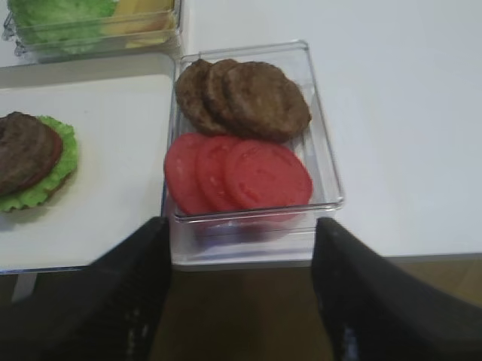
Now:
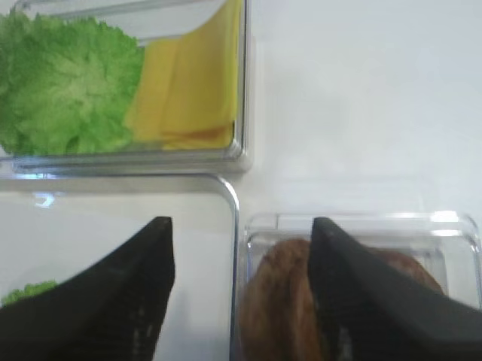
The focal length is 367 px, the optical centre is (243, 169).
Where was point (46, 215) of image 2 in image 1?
[31, 96]
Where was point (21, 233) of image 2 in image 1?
[8, 108]
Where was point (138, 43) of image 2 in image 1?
out of view
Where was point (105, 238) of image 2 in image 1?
[78, 103]
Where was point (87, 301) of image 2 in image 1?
on the gripper
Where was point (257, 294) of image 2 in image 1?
[188, 75]
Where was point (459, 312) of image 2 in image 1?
on the gripper
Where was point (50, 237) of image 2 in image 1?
[32, 108]
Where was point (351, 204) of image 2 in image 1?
hidden
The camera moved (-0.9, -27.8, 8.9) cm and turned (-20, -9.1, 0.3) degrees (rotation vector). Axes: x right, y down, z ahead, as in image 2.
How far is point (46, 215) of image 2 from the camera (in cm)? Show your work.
Match in image 1: (31, 96)
Lens distortion: small
With the camera's turn undone = (31, 96) rotated by (20, 9.1, -0.3) degrees = (80, -40)
Shift in y = -40 - 215 = -255 px
Pixels from centre = -40 - 169 = -209 px
Depth = (focal length · move down - pixels from centre · move ahead) / shift = (367 · (-27.8) - (-209) · 8.9) / (-255) = (-10202.6 - (-1860.1)) / (-255) = -8342.5 / (-255) = 32.7 cm
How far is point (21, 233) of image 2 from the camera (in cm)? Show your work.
Match in image 1: (8, 108)
Lens distortion: small
With the camera's turn undone = (8, 108) rotated by (20, 9.1, -0.3) degrees = (60, -24)
Shift in y = -24 - 233 = -257 px
Pixels from centre = -24 - 169 = -193 px
Depth = (focal length · move down - pixels from centre · move ahead) / shift = (367 · (-27.8) - (-193) · 8.9) / (-257) = (-10202.6 - (-1717.7)) / (-257) = -8484.9 / (-257) = 33.0 cm
